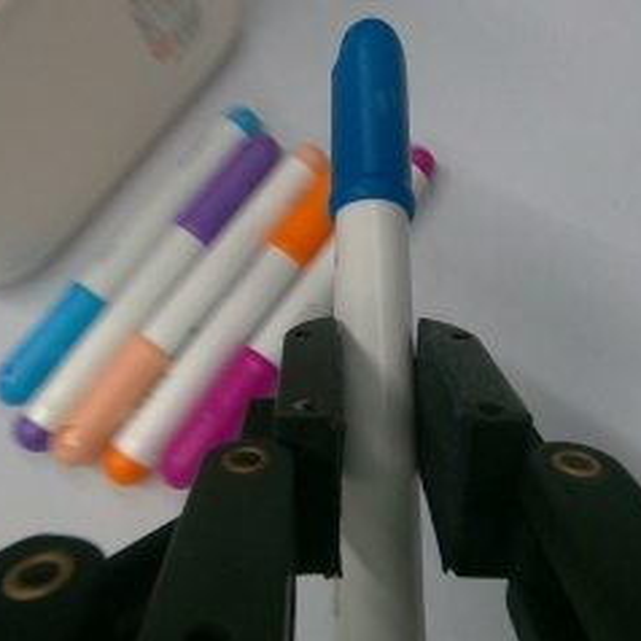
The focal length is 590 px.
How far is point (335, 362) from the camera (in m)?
0.09
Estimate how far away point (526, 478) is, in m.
0.07
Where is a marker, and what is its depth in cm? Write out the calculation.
Pixel: (25, 370)
Edge pixels: (0, 398), (248, 111)
Span in pixels = √((248 - 0)² + (398 - 111)²) = 379 px
Real span ≈ 13.4 cm
Distance = focal length × real span / span in pixels = 590 × 13.4 / 379 = 20.9 cm
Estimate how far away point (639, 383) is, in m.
0.17
